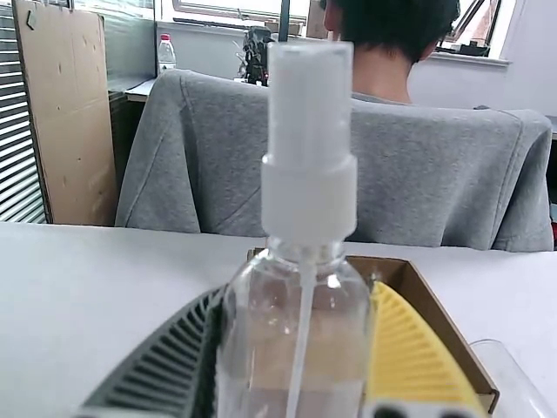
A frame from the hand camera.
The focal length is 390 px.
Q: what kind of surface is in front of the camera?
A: a plain white tabletop
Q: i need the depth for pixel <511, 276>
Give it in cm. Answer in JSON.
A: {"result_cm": 53.7}
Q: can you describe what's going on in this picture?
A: a clear spray bottle with a white top is up close between a black gripper finger and a yellow one, over a white table. an open cardboard box and a clear plastic object are on the table behind it. further back, someone with dark hair is facing away, with grey fabric draped in front of them and windows beyond.
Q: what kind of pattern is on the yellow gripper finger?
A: parallel ridges
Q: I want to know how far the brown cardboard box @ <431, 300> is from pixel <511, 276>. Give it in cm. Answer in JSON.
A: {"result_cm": 24.1}
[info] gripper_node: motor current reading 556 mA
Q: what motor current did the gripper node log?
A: 556 mA
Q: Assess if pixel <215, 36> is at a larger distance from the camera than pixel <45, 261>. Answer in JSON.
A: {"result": true}
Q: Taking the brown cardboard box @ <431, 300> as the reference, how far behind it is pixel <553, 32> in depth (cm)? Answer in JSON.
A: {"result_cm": 230.0}
